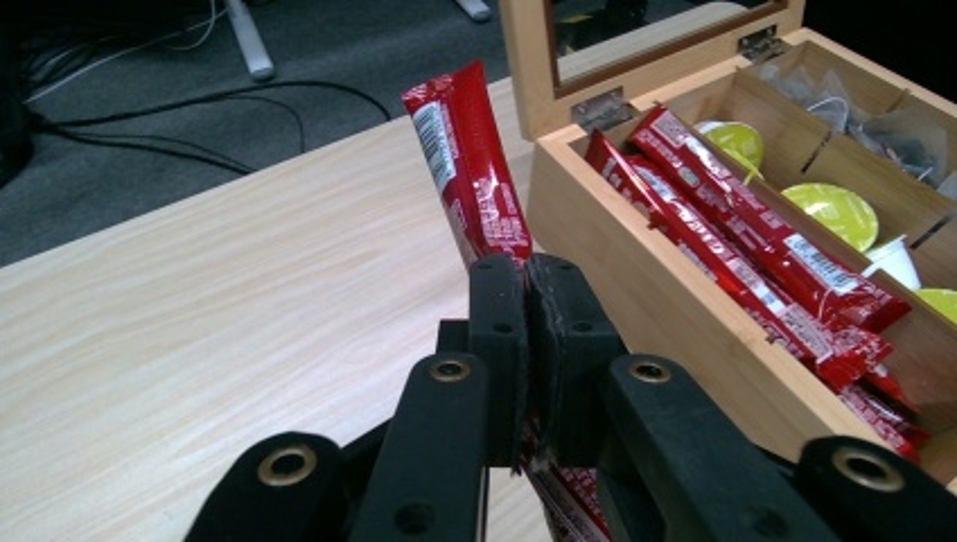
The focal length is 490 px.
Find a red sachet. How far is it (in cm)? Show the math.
Location: (448, 105)
Endpoints: (435, 187), (505, 160)
Size in pixels = √((505 − 435)² + (187 − 160)²) = 75 px
Physical size ≈ 2.0 cm
Depth = focal length × physical size / size in pixels = 490 × 2.0 / 75 = 13.1 cm
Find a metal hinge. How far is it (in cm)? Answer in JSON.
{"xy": [603, 111], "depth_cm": 28.1}
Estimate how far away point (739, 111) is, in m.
0.32
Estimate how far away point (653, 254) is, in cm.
22.2
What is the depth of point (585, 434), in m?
0.08
